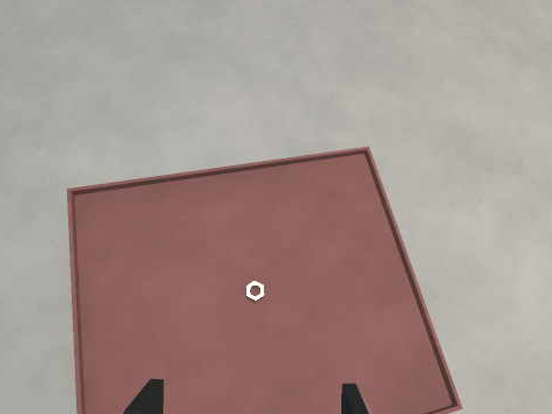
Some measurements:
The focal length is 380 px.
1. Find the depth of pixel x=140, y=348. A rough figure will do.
That's 26 cm.
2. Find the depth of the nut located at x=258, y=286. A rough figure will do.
That's 28 cm.
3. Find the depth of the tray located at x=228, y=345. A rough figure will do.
That's 27 cm.
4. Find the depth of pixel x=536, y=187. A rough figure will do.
That's 36 cm.
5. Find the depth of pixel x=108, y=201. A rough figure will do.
That's 30 cm.
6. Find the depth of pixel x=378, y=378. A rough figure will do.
That's 27 cm.
